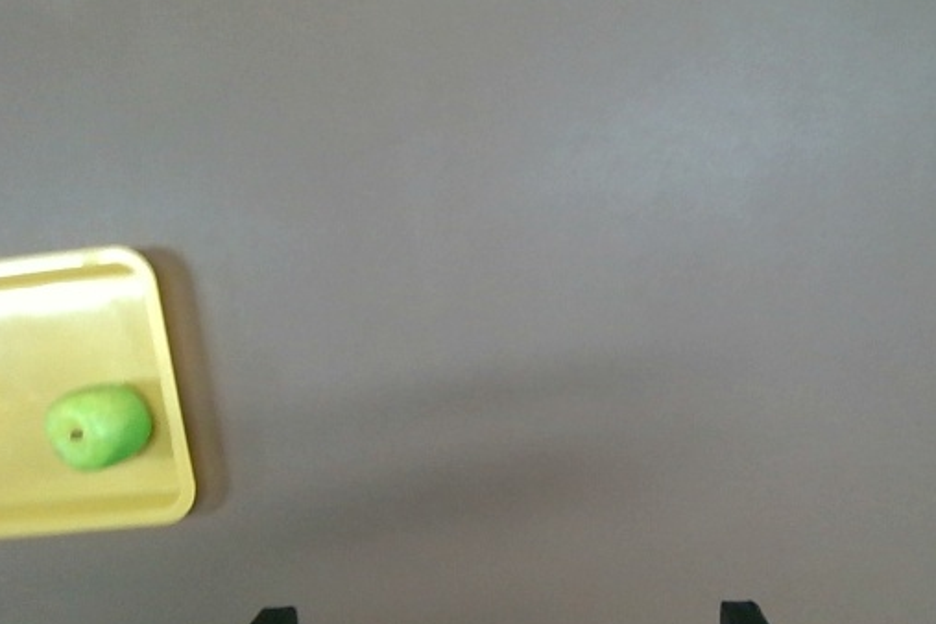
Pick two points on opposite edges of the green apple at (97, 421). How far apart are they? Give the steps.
True size ~ 7.2 cm
Edges: (86, 388), (111, 464)
Apparent size = sqrt((111 - 86)**2 + (464 - 388)**2) = 80 px
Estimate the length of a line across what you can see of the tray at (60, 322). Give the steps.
True size ~ 26.6 cm
Edges: (56, 254), (81, 530)
Apparent size = sqrt((81 - 56)**2 + (530 - 254)**2) = 277 px
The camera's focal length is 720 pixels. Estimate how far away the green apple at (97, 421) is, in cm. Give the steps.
Depth = focal length * true size / apparent size = 720 * 7.2 / 80 = 64.8 cm
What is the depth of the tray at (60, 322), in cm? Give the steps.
Depth = focal length * true size / apparent size = 720 * 26.6 / 277 = 69.1 cm
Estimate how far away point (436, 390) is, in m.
0.670
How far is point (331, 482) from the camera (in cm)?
69.3
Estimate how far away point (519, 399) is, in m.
0.666
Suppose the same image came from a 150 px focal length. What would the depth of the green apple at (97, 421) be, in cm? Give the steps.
Depth = focal length * true size / apparent size = 150 * 7.2 / 80 = 13.5 cm
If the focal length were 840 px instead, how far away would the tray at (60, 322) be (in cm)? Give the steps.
Depth = focal length * true size / apparent size = 840 * 26.6 / 277 = 80.7 cm
